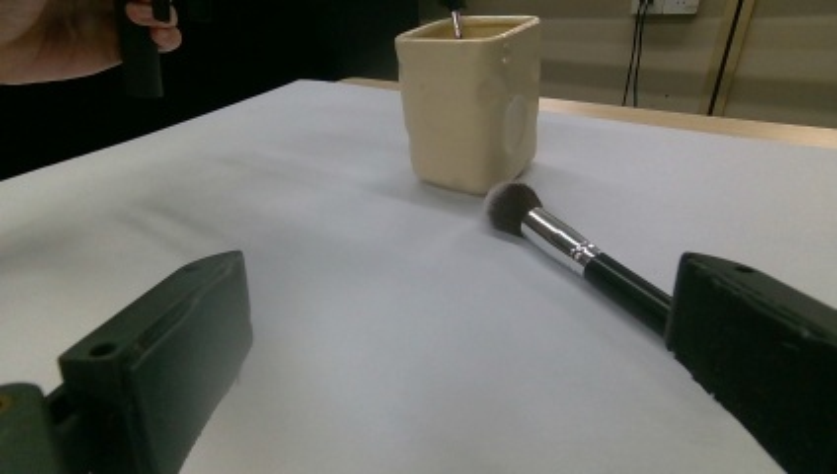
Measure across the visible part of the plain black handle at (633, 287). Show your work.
Real size ~ 1.5 cm
Endpoints: (621, 304), (640, 278)
Apparent size = sqrt((640 - 621)**2 + (304 - 278)**2) = 32 px
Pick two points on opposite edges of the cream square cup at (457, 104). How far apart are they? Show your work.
Real size ~ 9.6 cm
Endpoints: (403, 104), (537, 104)
Apparent size = 537 - 403 = 134 px
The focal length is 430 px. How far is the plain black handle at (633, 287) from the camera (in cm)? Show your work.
Distance from the camera = focal length * real size / apparent size = 430 * 1.5 / 32 = 20.2 cm
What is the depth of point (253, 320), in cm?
23.5
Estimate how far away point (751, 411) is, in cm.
7.0
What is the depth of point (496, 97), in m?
0.27
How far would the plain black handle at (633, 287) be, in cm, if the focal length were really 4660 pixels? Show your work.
Distance from the camera = focal length * real size / apparent size = 4660 * 1.5 / 32 = 218.4 cm
